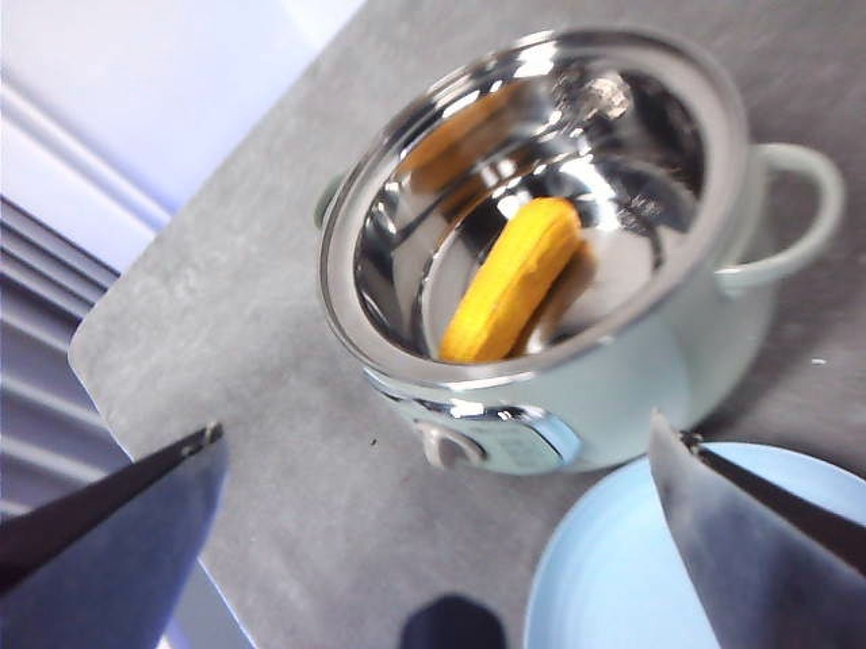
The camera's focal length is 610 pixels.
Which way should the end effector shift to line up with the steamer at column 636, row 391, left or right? From what I can see, right.
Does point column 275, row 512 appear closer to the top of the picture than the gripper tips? No.
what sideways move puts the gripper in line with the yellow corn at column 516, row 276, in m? That's 0.043 m to the right.
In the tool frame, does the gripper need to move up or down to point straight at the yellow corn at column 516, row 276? You'd move down.
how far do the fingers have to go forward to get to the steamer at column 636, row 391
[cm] I'd say 13.5 cm.
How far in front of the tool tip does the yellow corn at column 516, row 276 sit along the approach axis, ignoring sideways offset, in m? Around 0.229 m forward.
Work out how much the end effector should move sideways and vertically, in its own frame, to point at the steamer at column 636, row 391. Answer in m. It's 0.089 m to the right and 0.059 m down.
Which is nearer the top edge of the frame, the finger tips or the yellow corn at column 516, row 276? The yellow corn at column 516, row 276 is closer to the top edge than the finger tips.
